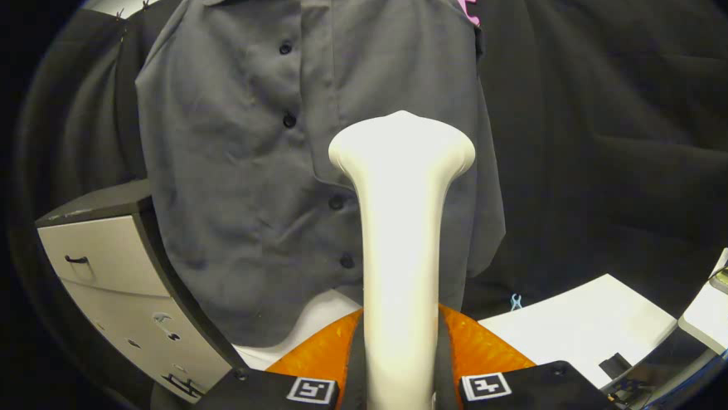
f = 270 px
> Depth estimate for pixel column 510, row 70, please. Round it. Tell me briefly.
Roughly 33 inches from the viewpoint.
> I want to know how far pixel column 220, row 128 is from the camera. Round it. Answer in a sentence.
The camera is 10 inches from pixel column 220, row 128.
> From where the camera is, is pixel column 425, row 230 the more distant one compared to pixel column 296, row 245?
No
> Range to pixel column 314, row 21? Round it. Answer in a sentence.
It's about 9 inches away.
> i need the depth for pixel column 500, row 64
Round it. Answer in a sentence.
I'd say 33 inches.
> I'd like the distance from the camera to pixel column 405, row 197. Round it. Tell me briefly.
About 5 inches.
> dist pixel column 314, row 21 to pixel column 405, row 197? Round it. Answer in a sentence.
They're about 11 inches apart.
